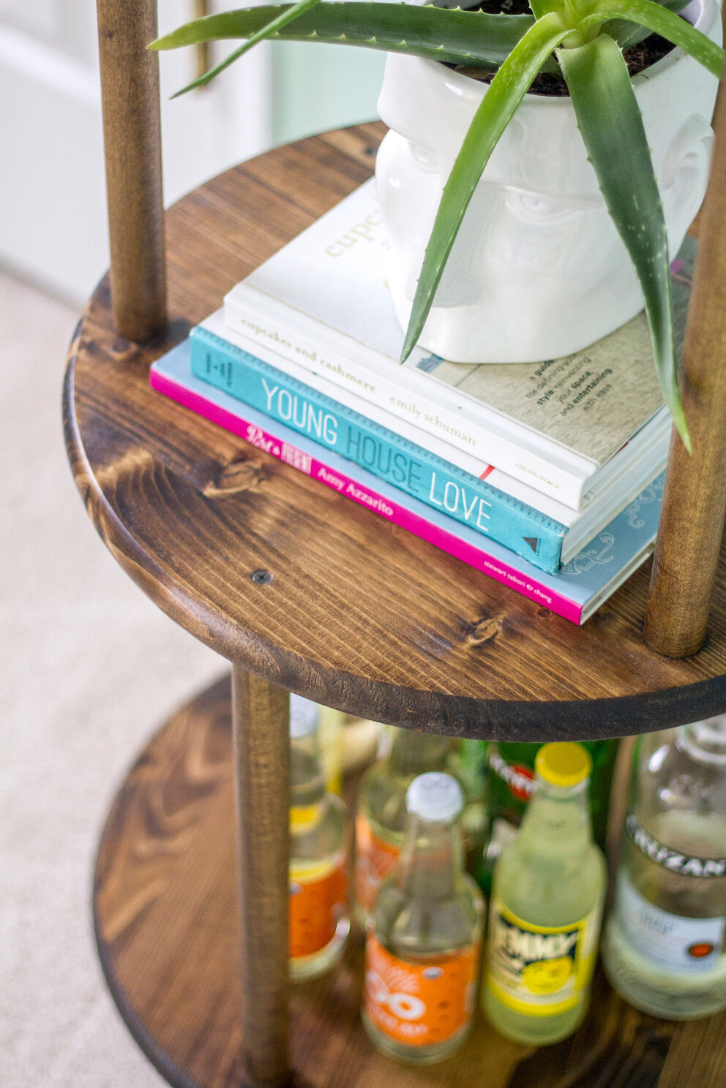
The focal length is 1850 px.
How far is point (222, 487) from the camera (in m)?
0.93
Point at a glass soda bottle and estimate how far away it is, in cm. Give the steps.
Position in the image: (547, 907)
Edges: (529, 1041), (566, 743)
Span in the image = √((566 − 529)² + (1041 − 743)²) = 300 px
Physical span ≈ 18.0 cm
Depth = focal length × physical span / span in the image = 1850 × 18.0 / 300 = 111.0 cm
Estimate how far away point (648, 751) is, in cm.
113.9
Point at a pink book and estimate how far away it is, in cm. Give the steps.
Position in the image: (424, 519)
Edges: (149, 380), (623, 580)
Span in the image = √((623 − 149)² + (580 − 380)²) = 514 px
Physical span ≈ 25.5 cm
Depth = focal length × physical span / span in the image = 1850 × 25.5 / 514 = 91.8 cm
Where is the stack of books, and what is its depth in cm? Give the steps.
Position in the image: (438, 416)
Edges: (211, 316), (656, 516)
Span in the image = √((656 − 211)² + (516 − 316)²) = 488 px
Physical span ≈ 24.0 cm
Depth = focal length × physical span / span in the image = 1850 × 24.0 / 488 = 91.0 cm
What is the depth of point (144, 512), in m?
0.91
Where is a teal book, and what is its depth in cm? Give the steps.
Position in the image: (380, 450)
Edges: (191, 341), (560, 550)
Span in the image = √((560 − 191)² + (550 − 341)²) = 424 px
Physical span ≈ 21.0 cm
Depth = focal length × physical span / span in the image = 1850 × 21.0 / 424 = 91.6 cm
